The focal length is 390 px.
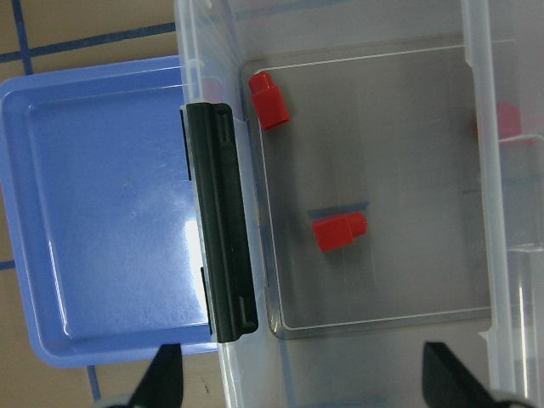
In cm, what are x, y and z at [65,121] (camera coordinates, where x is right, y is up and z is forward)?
(-24.4, 9.5, 45.7)

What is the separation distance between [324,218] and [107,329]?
29.5cm

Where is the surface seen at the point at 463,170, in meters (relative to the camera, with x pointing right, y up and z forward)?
(0.216, 0.038, 0.451)

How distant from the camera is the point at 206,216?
0.951 feet

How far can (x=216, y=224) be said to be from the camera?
0.290m

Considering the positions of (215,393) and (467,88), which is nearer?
(467,88)

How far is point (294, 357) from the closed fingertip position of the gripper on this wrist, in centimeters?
33.9

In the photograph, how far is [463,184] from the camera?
17.82 inches

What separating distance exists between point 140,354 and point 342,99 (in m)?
0.376

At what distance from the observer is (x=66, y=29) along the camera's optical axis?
452 millimetres

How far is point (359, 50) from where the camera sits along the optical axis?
17.48 inches

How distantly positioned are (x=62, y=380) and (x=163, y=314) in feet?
0.508

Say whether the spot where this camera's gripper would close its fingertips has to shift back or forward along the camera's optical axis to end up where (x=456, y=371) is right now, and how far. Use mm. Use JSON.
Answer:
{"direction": "back", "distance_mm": 39}

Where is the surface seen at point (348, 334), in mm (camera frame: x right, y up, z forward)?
(87, -157, 471)

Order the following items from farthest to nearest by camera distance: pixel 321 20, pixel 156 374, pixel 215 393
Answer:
pixel 215 393 → pixel 321 20 → pixel 156 374

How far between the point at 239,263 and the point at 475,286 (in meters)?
0.313

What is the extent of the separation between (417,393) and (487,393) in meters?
0.420

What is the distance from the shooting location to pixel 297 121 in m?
0.451

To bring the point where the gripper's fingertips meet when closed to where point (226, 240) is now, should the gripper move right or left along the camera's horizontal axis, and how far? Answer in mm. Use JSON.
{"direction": "left", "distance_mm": 48}

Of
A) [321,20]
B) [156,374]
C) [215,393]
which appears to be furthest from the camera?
[215,393]

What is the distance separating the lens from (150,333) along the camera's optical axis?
47.4cm

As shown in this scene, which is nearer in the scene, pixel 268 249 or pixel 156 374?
pixel 156 374

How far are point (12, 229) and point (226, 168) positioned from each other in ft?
1.003

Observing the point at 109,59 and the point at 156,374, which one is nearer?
the point at 156,374

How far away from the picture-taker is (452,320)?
1.529 feet

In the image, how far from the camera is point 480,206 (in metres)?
0.454

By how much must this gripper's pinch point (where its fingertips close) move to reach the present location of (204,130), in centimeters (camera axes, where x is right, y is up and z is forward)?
(-6.3, 11.1, 12.4)
